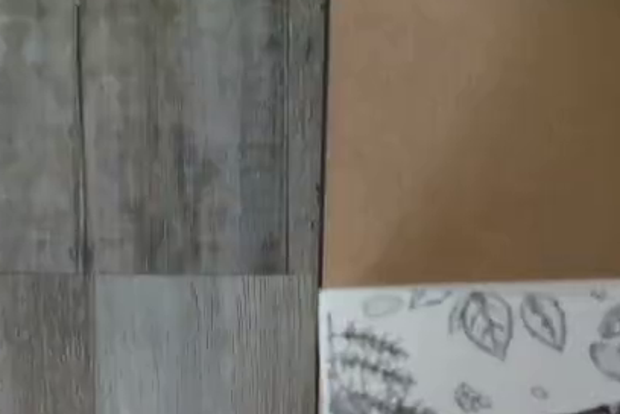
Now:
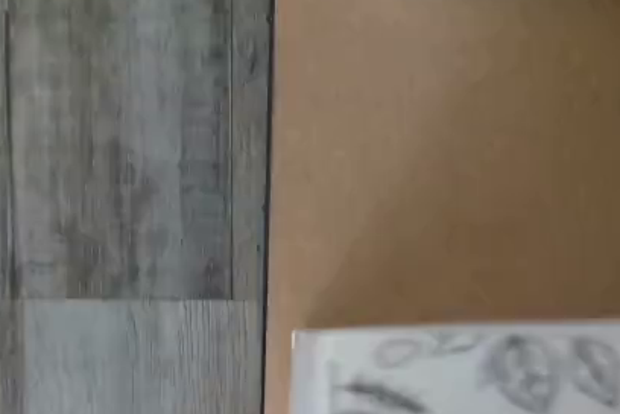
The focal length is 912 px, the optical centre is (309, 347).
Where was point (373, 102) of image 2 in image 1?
[422, 86]
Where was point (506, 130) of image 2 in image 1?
[549, 110]
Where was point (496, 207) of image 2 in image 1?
[538, 183]
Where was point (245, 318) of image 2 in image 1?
[300, 291]
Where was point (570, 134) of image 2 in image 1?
[610, 114]
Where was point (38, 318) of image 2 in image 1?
[108, 292]
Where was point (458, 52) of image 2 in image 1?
[503, 38]
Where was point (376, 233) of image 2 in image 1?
[425, 209]
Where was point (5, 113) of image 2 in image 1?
[77, 101]
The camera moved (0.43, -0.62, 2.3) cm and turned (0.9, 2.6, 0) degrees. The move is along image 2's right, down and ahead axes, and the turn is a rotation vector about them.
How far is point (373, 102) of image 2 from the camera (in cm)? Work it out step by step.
Same point in image 1: (422, 86)
Lens distortion: small
Without the rotation = (422, 86) rotated by (-0.9, -2.6, 0) degrees = (380, 103)
Shift in x = 380 - 373 = 7 px, too small to triangulate
Depth ≈ 28.5 cm
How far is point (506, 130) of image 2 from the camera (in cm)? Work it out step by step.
Same point in image 1: (549, 110)
Lens distortion: small
Without the rotation = (549, 110) rotated by (-0.9, -2.6, 0) degrees = (504, 128)
Shift in x = 504 - 506 = -2 px, too small to triangulate
Depth ≈ 28.6 cm
